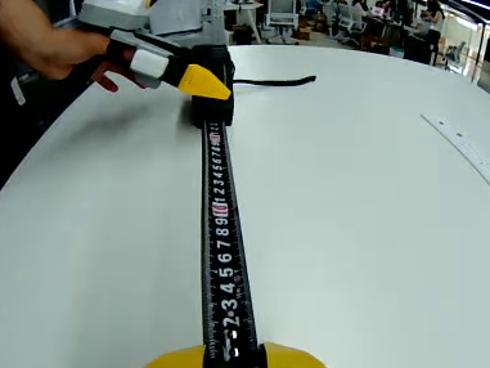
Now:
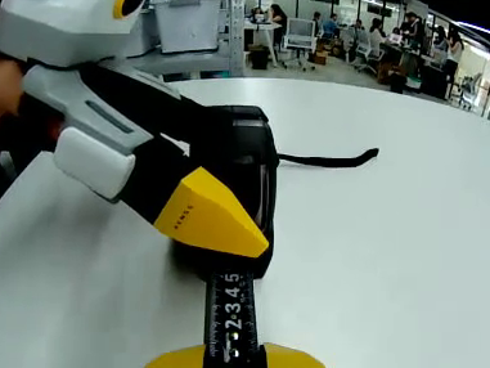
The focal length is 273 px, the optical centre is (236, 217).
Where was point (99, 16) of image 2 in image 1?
[141, 7]
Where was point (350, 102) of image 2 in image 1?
[305, 56]
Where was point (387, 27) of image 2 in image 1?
[370, 1]
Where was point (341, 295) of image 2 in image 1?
[274, 131]
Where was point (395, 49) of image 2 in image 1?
[377, 21]
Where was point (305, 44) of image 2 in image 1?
[287, 21]
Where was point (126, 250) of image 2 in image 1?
[151, 126]
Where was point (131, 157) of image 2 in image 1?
[167, 59]
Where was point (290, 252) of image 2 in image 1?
[245, 118]
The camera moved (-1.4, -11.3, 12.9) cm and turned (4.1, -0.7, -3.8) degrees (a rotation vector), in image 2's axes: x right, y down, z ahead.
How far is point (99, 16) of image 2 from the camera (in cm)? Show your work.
Match in image 1: (141, 7)
Lens distortion: too large to triangulate
Depth ~ 9.2 cm
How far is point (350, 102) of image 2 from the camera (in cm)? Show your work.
Match in image 1: (305, 56)
Lens distortion: too large to triangulate
Depth ~ 41.8 cm
